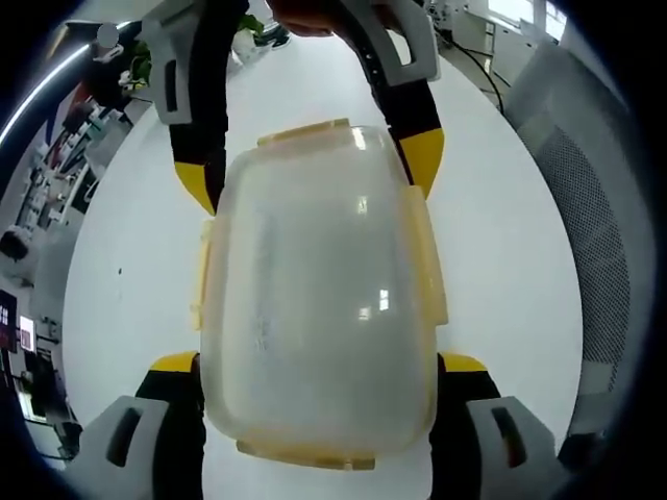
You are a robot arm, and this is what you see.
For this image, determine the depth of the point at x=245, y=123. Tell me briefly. 27.3 cm, roughly.
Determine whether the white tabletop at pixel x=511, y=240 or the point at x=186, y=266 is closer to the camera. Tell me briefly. Closer: the white tabletop at pixel x=511, y=240
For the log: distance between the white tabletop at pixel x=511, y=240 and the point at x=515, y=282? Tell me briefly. Just about 3.8 cm.
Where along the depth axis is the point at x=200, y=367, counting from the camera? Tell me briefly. Maybe 8.0 cm.
